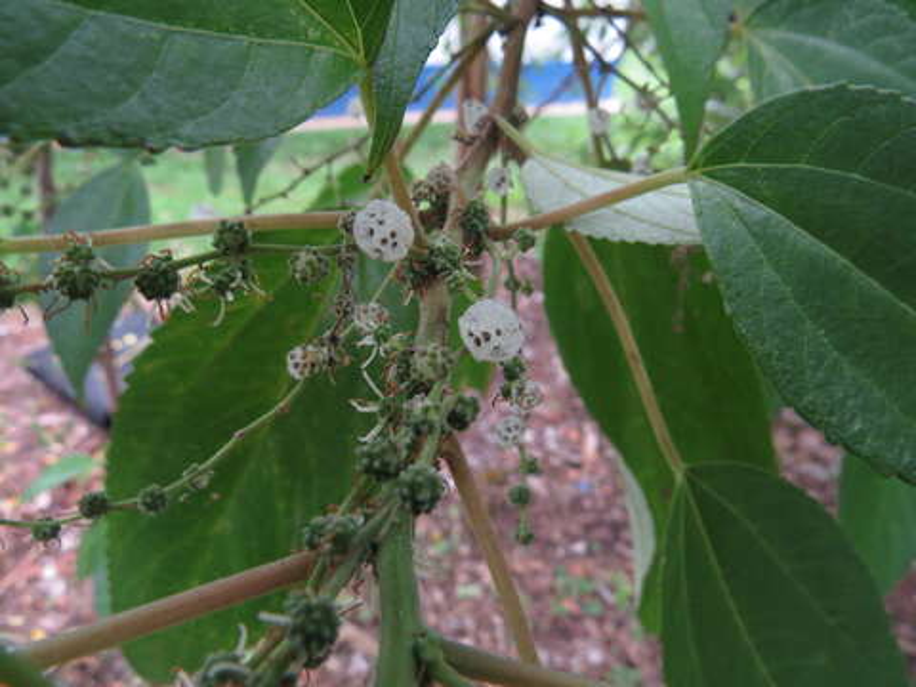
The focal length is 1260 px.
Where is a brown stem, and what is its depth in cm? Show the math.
Pixel: (170, 611)
Endpoints: (25, 657), (312, 562)
Size in the image = sqrt((312 - 25)**2 + (657 - 562)**2) = 302 px
True size ~ 5.3 cm
Distance = focal length * true size / size in the image = 1260 * 5.3 / 302 = 22.1 cm
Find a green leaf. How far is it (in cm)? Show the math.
Pixel: (249, 478)
Endpoints: (149, 676), (310, 233)
Size in the image = sqrt((310 - 149)**2 + (676 - 233)**2) = 471 px
True size ~ 12.5 cm
Distance = focal length * true size / size in the image = 1260 * 12.5 / 471 = 33.4 cm
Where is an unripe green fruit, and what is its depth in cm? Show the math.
Pixel: (77, 273)
Endpoints: (75, 300), (77, 245)
Size in the image = sqrt((77 - 75)**2 + (300 - 245)**2) = 55 px
True size ~ 1.0 cm
Distance = focal length * true size / size in the image = 1260 * 1.0 / 55 = 22.9 cm
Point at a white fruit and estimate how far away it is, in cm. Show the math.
Pixel: (384, 231)
Endpoints: (363, 208), (405, 254)
Size in the image = sqrt((405 - 363)**2 + (254 - 208)**2) = 62 px
True size ~ 1.2 cm
Distance = focal length * true size / size in the image = 1260 * 1.2 / 62 = 24.4 cm
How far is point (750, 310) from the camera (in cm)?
25.6
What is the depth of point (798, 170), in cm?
26.9
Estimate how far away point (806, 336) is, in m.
0.254
